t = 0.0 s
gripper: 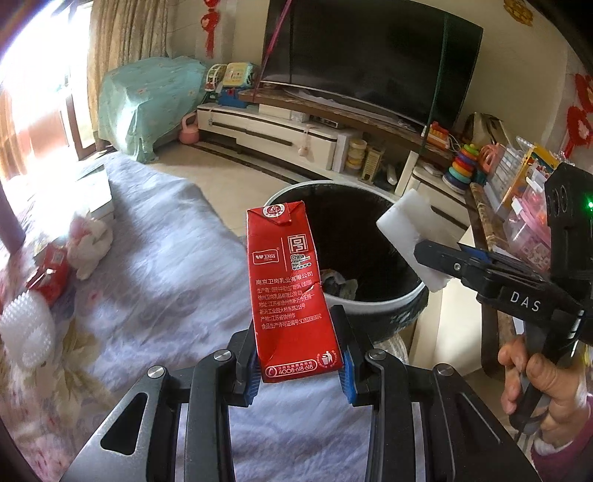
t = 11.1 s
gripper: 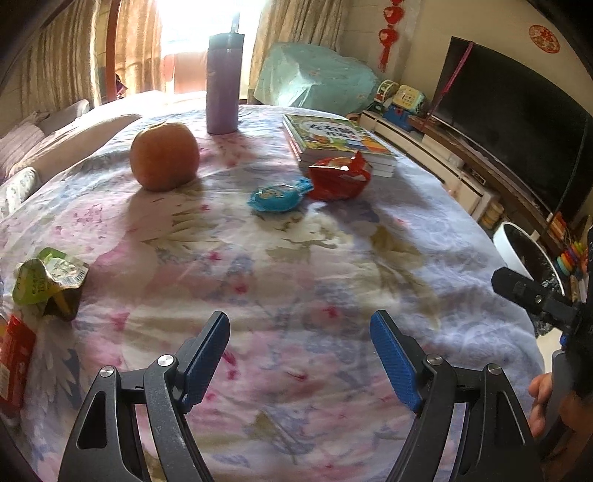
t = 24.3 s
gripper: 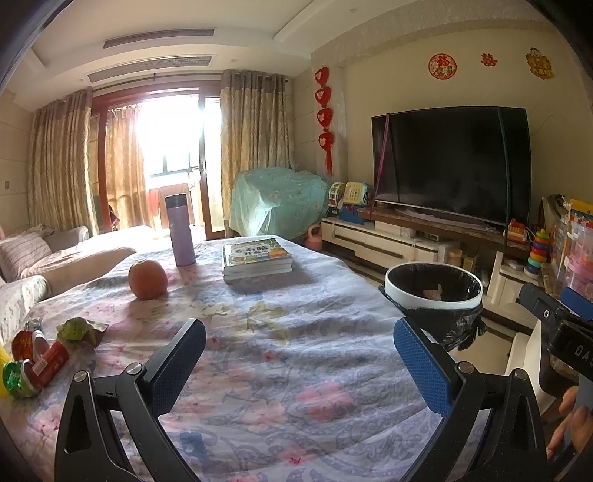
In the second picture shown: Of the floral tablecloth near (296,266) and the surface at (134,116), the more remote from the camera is the surface at (134,116).
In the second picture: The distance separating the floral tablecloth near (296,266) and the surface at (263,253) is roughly 3 cm.
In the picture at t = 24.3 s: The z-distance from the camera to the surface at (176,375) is 7 cm.
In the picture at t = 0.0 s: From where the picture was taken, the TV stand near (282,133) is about 110 cm away.
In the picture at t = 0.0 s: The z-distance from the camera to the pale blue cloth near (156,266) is 19 cm.
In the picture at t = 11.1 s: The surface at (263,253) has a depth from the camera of 18 cm.
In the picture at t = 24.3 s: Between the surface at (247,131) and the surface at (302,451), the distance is 277 cm.
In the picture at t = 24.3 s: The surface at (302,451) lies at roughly 13 cm from the camera.
